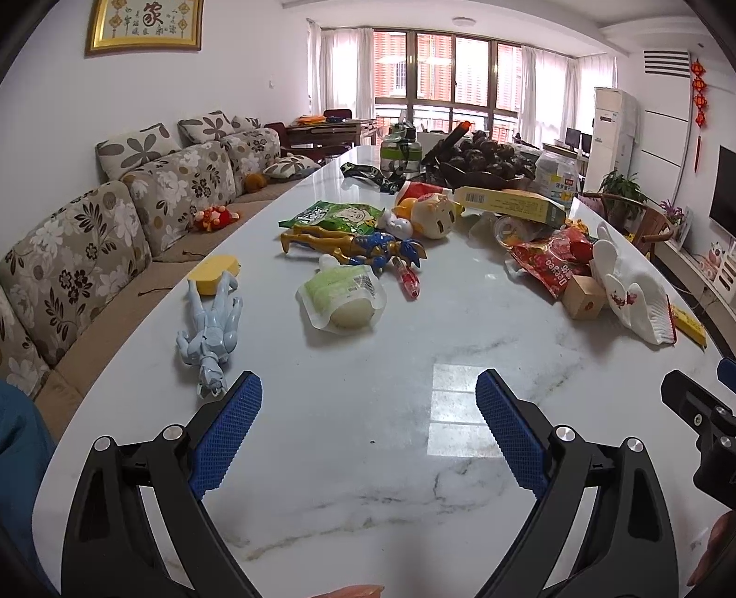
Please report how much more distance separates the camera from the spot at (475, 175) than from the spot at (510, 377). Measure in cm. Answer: 29.0 cm, approximately.
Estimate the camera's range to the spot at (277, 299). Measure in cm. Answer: It's 27.2 cm away.
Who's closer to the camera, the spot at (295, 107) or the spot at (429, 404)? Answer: It looks like the spot at (429, 404) is nearer.
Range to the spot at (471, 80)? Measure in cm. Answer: About 321.5 cm from the camera.
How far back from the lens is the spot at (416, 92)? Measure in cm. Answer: The depth is 347.5 cm.
